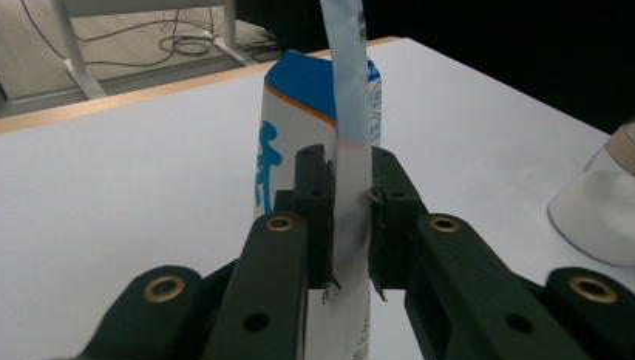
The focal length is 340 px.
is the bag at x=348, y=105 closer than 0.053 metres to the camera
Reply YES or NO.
NO

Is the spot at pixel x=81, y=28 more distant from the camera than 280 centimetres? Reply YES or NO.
NO

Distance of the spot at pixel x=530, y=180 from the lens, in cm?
34 centimetres

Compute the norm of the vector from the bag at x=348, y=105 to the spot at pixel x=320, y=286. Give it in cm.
4 centimetres

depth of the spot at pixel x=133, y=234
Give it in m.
0.22 metres

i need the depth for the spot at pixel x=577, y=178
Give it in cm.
29 centimetres

